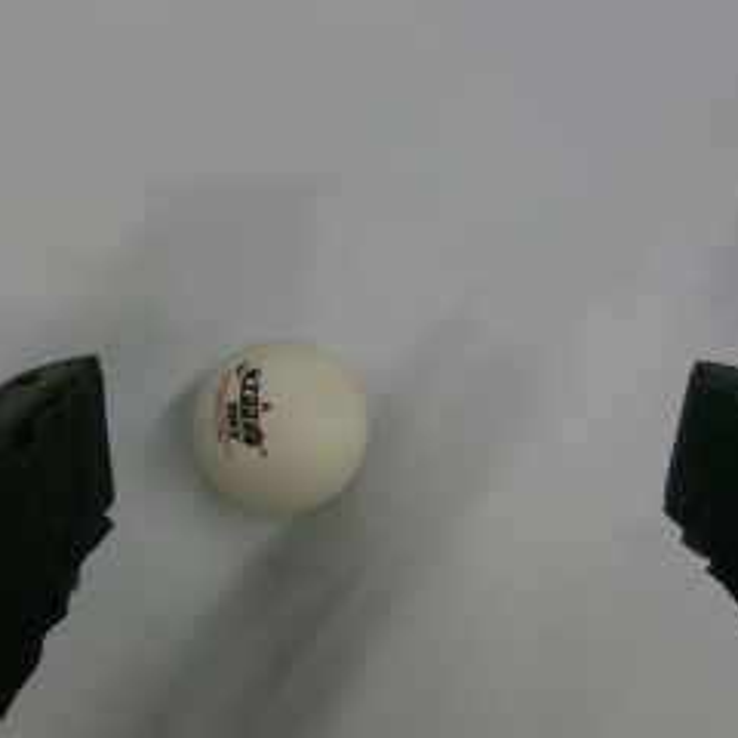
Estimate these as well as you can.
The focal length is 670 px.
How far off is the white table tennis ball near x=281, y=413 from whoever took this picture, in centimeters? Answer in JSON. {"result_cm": 13.9}
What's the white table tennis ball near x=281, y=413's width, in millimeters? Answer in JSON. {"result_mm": 38}
